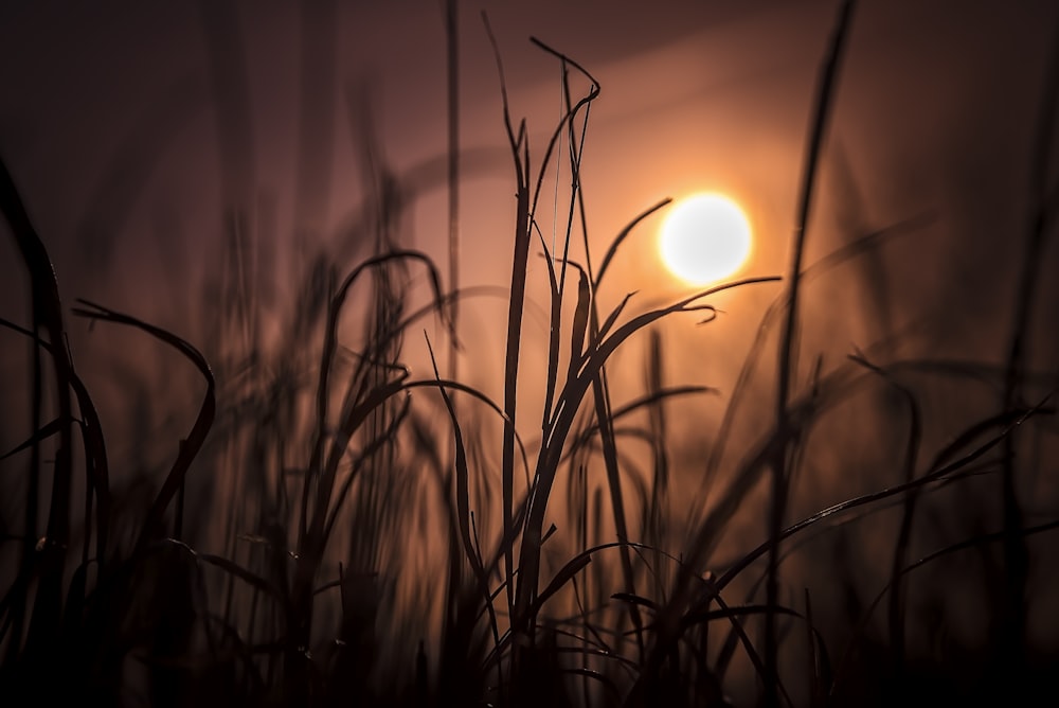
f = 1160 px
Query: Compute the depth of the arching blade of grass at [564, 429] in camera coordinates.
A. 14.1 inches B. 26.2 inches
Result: B
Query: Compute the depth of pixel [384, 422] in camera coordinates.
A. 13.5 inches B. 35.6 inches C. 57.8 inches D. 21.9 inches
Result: B
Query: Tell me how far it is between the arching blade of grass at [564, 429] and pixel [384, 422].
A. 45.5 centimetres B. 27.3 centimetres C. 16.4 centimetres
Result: B
